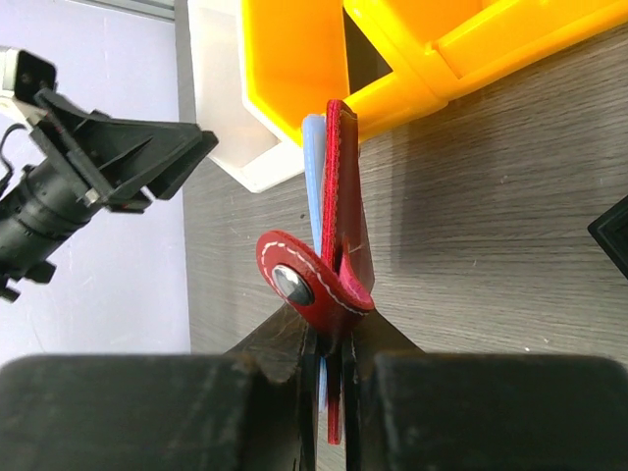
3D dist the surface at (406,344) to the surface at (383,226): 8.4 inches
straight-line distance the surface at (558,215) to the surface at (251,66): 8.1 inches
Euclidean the surface at (399,258)–the surface at (508,70): 5.4 inches
camera depth of the surface at (399,258): 11.0 inches
camera range gap the surface at (383,226) over the surface at (508,70): 4.6 inches
camera proximity the surface at (406,344) vs the surface at (558,215): the surface at (406,344)
